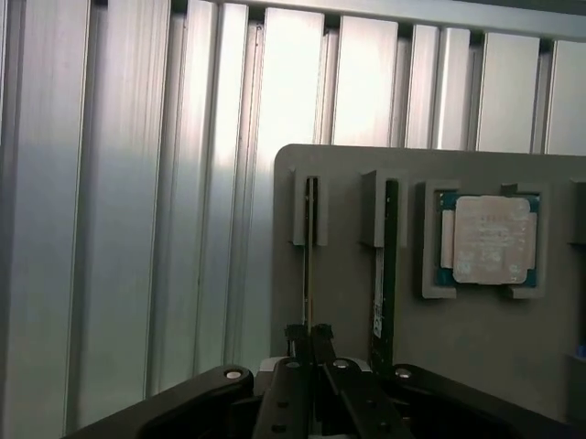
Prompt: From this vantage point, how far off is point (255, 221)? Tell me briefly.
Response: The range from the camera to point (255, 221) is 18.8 cm.

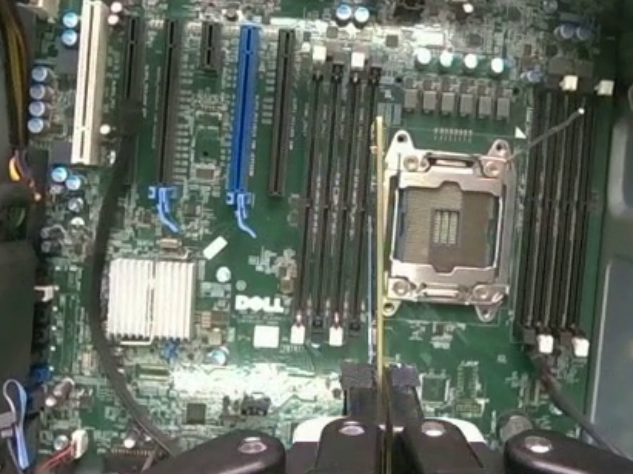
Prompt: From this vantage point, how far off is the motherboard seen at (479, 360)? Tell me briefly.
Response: The range from the camera to the motherboard seen at (479, 360) is 34.6 cm.

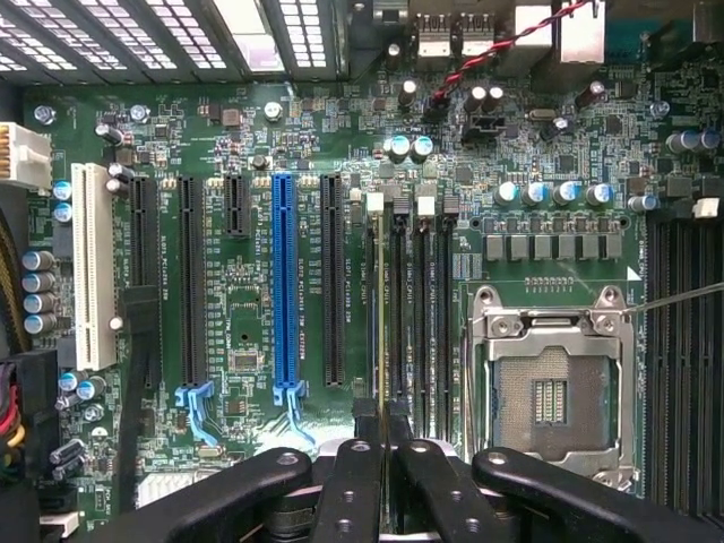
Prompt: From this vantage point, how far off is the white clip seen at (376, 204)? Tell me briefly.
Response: The range from the camera to the white clip seen at (376, 204) is 17.8 cm.

